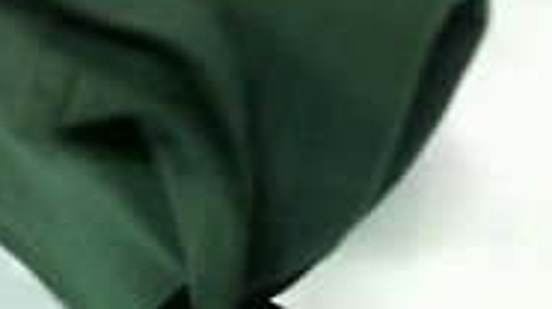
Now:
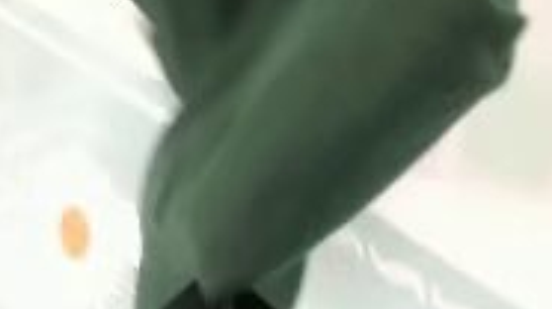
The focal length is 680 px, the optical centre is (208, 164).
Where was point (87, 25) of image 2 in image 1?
out of view
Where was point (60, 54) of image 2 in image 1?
out of view
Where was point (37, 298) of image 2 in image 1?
out of view
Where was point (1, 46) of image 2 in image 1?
out of view
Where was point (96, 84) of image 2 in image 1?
out of view
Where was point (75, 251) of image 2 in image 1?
out of view
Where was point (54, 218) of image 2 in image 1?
out of view
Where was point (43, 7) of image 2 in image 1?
out of view
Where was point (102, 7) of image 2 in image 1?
out of view
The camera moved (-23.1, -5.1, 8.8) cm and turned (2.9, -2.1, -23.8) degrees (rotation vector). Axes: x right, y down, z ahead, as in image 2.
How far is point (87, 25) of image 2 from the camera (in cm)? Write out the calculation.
Match in image 1: out of view, so can't triangulate
Depth by eye ≈ 46.5 cm
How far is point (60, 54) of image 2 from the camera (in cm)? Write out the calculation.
Match in image 1: out of view, so can't triangulate
Depth by eye ≈ 49.4 cm
